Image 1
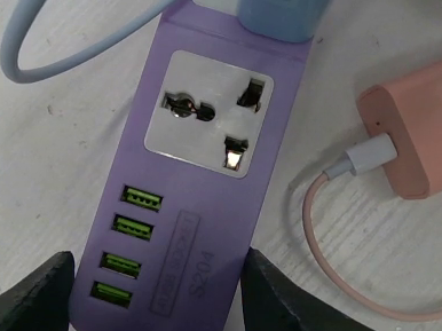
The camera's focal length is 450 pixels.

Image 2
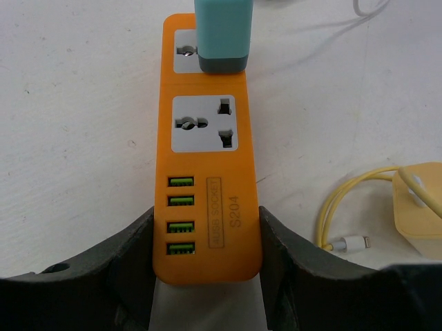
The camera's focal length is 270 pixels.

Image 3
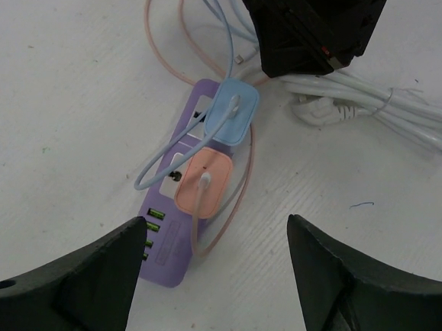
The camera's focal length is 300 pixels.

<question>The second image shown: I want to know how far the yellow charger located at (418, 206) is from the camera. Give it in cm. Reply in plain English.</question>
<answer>14.4 cm from the camera.</answer>
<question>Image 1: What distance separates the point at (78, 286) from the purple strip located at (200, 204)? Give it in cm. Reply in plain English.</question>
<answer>Around 4.5 cm.</answer>
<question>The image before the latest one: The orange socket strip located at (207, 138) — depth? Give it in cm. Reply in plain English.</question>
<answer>About 13.6 cm.</answer>
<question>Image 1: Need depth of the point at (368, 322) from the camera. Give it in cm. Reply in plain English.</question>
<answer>16.8 cm or so.</answer>
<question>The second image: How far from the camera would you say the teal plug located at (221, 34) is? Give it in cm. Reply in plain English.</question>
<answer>The camera is 12.8 cm from the teal plug located at (221, 34).</answer>
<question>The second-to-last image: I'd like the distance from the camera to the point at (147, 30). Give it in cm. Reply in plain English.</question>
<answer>19.9 cm.</answer>
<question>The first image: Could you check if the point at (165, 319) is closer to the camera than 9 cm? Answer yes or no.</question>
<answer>No.</answer>
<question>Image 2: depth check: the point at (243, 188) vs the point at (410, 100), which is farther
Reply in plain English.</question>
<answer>The point at (410, 100) is the farther one.</answer>
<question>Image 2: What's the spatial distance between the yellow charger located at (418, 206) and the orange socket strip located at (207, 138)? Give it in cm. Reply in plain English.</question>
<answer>They're about 11.9 cm apart.</answer>
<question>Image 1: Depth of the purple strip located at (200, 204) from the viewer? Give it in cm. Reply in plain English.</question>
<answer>Its depth is about 13.7 cm.</answer>
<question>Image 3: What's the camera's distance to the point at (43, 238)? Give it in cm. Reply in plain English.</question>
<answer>Roughly 24.0 cm.</answer>
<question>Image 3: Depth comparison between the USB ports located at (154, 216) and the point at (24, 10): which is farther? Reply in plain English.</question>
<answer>Farther: the point at (24, 10)</answer>
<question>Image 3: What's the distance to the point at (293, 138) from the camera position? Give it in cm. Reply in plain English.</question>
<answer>Roughly 26.5 cm from the viewpoint.</answer>
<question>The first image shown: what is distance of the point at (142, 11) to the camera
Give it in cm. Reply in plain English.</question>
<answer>That's 17.3 cm.</answer>
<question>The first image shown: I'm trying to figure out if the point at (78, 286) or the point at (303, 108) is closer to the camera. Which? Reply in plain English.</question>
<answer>The point at (78, 286) sits closer.</answer>
